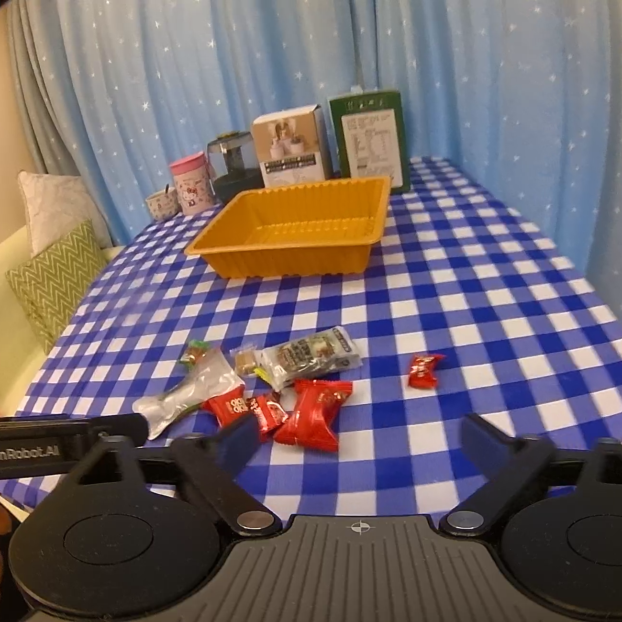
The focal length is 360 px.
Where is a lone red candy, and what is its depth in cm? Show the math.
Position in the image: (424, 371)
Edge pixels: (419, 389), (428, 354)
Size in the image = √((428 − 419)² + (389 − 354)²) = 36 px
Actual size ≈ 3.2 cm
Distance from the camera = focal length × actual size ÷ size in the image = 360 × 3.2 ÷ 36 = 32.0 cm
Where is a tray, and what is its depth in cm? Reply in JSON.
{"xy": [202, 247], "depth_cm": 47.2}
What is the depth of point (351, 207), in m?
0.565
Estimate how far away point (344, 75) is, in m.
0.718
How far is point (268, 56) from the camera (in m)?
0.754
